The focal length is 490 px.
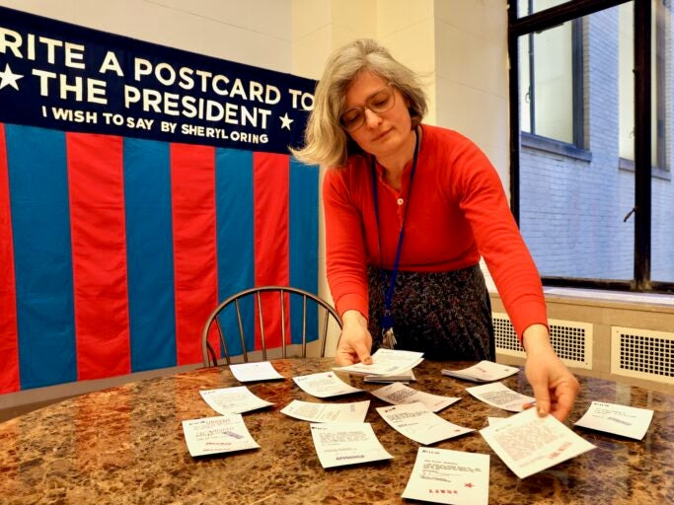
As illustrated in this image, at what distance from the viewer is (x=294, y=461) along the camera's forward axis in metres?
0.77

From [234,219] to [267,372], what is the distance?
158 centimetres

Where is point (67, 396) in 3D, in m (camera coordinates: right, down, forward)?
(-1.33, 0.71, 2.38)

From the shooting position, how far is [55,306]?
7.09 feet

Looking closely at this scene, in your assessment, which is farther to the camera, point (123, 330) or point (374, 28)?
point (374, 28)

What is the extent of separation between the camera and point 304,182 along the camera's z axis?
3031 mm

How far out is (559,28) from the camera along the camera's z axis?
3.23m

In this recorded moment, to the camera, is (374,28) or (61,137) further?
(374,28)

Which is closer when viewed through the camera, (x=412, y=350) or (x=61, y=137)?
(x=412, y=350)

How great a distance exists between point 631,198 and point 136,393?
2.95 meters

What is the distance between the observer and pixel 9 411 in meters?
2.23

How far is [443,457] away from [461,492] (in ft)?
0.31

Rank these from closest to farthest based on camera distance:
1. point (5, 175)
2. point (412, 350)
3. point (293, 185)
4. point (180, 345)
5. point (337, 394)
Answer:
1. point (337, 394)
2. point (412, 350)
3. point (5, 175)
4. point (180, 345)
5. point (293, 185)

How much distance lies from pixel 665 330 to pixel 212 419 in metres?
2.16

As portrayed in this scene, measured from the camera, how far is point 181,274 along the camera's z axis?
253 centimetres

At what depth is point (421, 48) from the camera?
295 centimetres

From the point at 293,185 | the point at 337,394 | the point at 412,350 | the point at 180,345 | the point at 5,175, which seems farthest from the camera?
the point at 293,185

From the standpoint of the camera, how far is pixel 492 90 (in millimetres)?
3268

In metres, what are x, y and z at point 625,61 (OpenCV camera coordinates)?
(1.74, -1.15, 2.95)

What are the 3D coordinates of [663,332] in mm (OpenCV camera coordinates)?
(1480, 364, 2220)

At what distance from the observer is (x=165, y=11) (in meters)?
2.75

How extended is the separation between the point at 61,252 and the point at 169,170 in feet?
2.15

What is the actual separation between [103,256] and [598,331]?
244 centimetres
